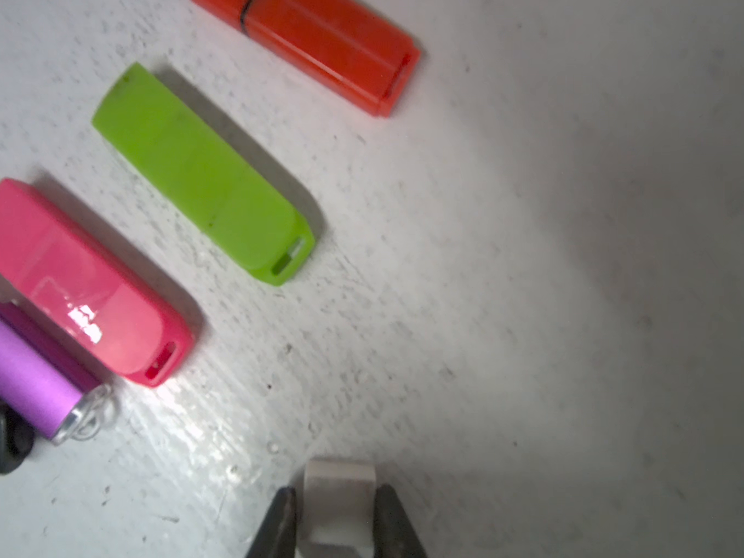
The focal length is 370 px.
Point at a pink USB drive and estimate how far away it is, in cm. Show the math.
Pixel: (43, 252)
Endpoints: (50, 318), (108, 251)
Apparent size = sqrt((108 - 50)^2 + (318 - 251)^2) = 89 px
True size ≈ 2.0 cm
Distance from the camera = focal length * true size / apparent size = 370 * 2.0 / 89 = 8.3 cm
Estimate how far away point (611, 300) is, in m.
0.092
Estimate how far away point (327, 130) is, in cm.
9.1
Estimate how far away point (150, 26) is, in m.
0.091
